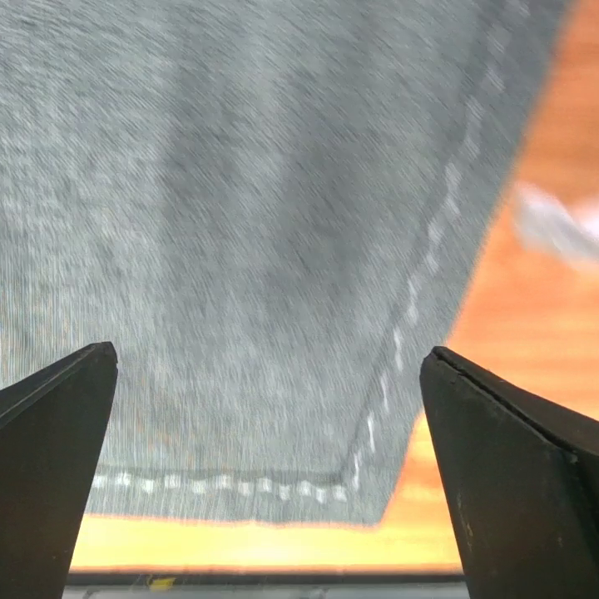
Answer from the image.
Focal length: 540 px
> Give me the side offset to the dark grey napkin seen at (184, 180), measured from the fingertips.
Left by 29 millimeters.
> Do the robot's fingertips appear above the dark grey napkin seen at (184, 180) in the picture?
No.
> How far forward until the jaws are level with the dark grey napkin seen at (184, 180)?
73 millimeters.
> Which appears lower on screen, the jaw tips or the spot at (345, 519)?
The spot at (345, 519).
